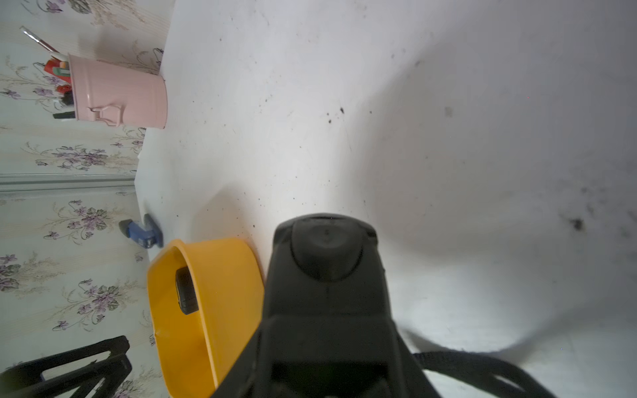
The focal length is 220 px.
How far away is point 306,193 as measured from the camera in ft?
0.580

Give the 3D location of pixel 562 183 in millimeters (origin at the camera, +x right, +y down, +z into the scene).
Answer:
(90, -5, 83)

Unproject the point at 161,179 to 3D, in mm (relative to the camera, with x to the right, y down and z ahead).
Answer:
(-337, -37, 473)

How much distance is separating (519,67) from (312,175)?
123 millimetres

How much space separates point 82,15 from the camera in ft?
1.128

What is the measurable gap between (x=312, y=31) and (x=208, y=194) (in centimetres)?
23.6

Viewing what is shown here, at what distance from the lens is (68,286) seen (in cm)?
57.5

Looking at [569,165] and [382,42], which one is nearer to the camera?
[569,165]

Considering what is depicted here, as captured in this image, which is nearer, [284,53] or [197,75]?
[284,53]

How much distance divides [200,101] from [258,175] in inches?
6.51

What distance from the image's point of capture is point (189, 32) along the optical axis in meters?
0.306

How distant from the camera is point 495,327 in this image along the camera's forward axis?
0.328 ft

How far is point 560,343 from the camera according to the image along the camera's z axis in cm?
8.6

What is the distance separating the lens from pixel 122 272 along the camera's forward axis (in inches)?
25.65

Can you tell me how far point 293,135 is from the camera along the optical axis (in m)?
0.181

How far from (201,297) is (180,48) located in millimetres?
345

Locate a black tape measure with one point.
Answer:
(327,255)

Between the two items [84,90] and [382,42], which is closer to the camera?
[382,42]
